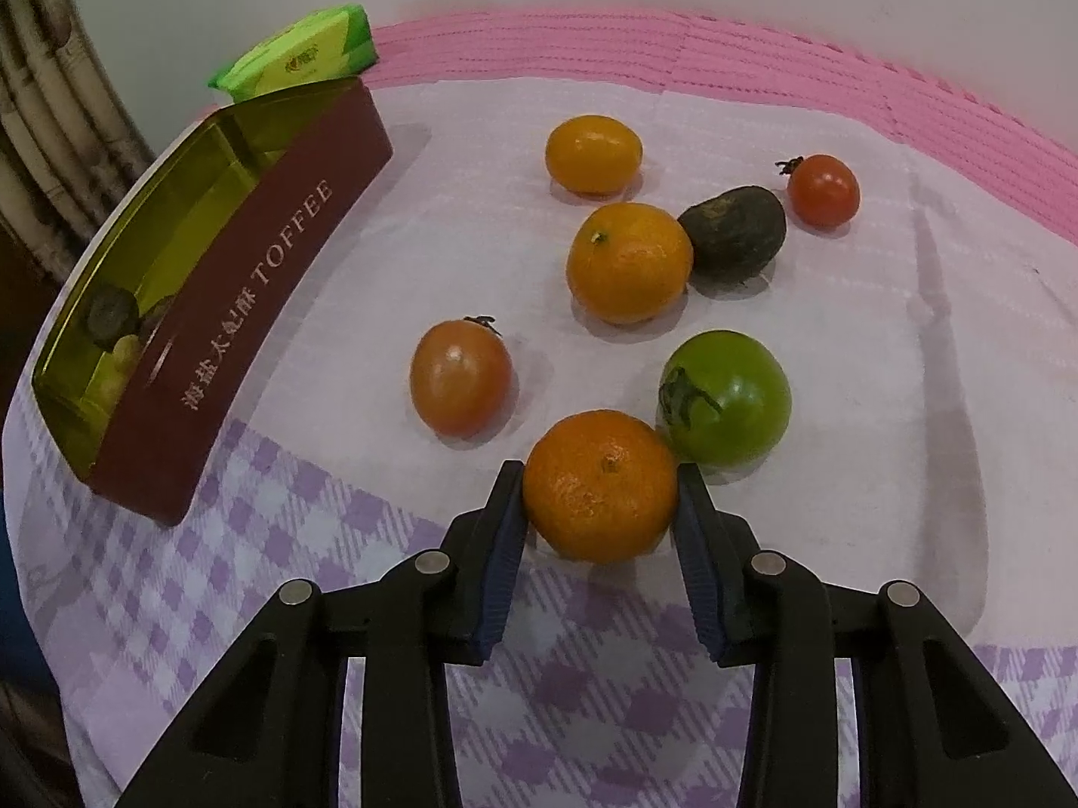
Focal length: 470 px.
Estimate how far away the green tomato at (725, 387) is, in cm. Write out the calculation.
True span ~ 3.5 cm
Endpoints: (725, 330), (725, 466)
Span in pixels = 466 - 330 = 136 px
Depth = focal length * true span / span in pixels = 470 * 3.5 / 136 = 12.1 cm
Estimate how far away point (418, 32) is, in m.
0.338
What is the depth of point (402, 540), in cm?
12.4
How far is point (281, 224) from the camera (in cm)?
16.3
